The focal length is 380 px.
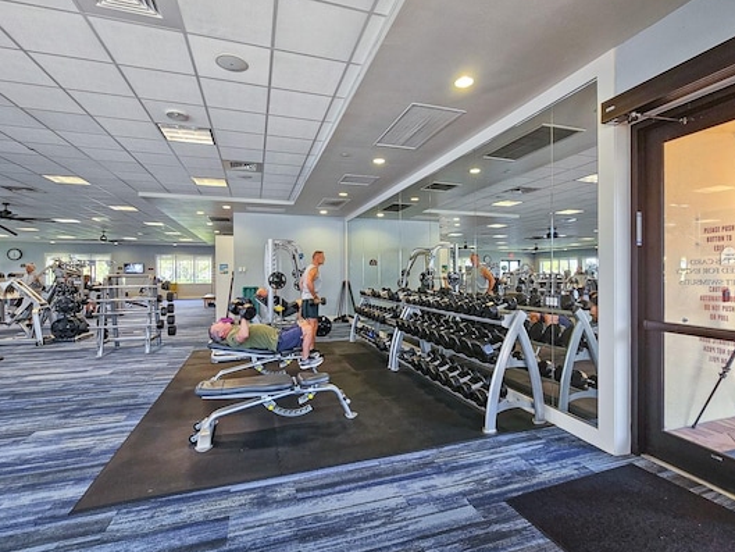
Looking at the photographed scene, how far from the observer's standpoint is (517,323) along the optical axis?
314 centimetres

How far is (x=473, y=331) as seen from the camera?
11.9ft

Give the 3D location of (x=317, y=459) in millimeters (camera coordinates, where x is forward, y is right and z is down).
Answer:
(2636, -339, 1258)

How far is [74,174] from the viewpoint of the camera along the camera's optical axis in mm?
6318

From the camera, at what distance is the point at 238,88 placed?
3348mm

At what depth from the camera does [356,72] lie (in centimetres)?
303

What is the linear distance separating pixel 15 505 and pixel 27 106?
3584 millimetres

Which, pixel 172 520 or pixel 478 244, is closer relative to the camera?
pixel 172 520

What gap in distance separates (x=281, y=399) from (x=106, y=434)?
144cm

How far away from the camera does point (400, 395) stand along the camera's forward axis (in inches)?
157

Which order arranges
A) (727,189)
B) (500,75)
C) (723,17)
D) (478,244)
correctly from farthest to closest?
(478,244) > (500,75) > (727,189) > (723,17)

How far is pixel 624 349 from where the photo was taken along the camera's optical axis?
261cm

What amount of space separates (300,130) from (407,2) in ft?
7.95

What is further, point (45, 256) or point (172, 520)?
point (45, 256)

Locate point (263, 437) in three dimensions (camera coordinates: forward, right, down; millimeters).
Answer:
(3035, -816, 1268)

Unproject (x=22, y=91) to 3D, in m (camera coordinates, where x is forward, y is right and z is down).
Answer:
(3.45, -3.06, -1.65)

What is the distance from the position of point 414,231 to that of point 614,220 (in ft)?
15.0

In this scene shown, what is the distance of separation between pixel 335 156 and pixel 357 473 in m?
3.72

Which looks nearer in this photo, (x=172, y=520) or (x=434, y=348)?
(x=172, y=520)

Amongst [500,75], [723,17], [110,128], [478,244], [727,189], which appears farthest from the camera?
[478,244]

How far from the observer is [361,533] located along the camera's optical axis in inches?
74.3

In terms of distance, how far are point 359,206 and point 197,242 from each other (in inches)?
487

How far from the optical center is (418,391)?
13.5ft
